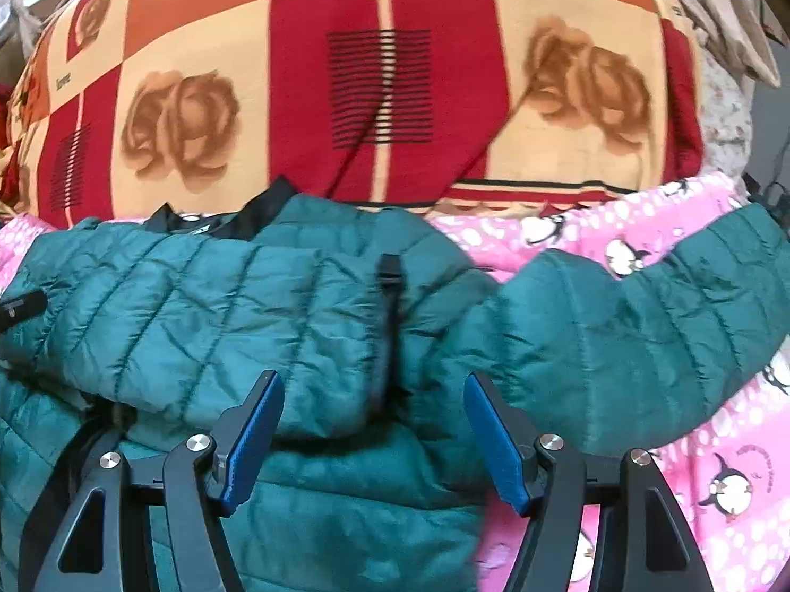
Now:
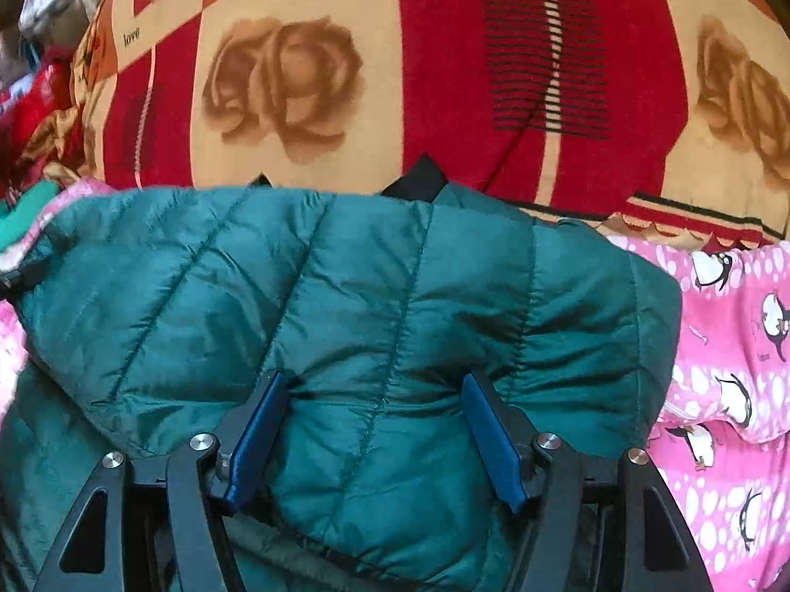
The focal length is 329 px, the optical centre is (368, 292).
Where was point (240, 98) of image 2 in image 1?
[151, 141]
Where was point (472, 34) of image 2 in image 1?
[321, 75]
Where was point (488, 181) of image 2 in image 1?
[331, 189]
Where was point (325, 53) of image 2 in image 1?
[213, 101]
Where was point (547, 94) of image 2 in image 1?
[379, 114]
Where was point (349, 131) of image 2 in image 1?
[229, 163]
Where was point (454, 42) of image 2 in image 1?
[307, 84]
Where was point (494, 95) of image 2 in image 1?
[335, 122]
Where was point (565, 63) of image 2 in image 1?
[398, 86]
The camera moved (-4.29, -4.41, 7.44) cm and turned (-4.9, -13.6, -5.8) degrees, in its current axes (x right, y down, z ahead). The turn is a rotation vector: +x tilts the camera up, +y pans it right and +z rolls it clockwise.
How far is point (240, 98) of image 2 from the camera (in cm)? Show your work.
In image 1: (151, 141)
Lens distortion: too large to triangulate
Depth by eye ≈ 28.4 cm
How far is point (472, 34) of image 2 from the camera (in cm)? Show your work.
In image 1: (321, 75)
Lens distortion: too large to triangulate
Depth by eye ≈ 19.4 cm
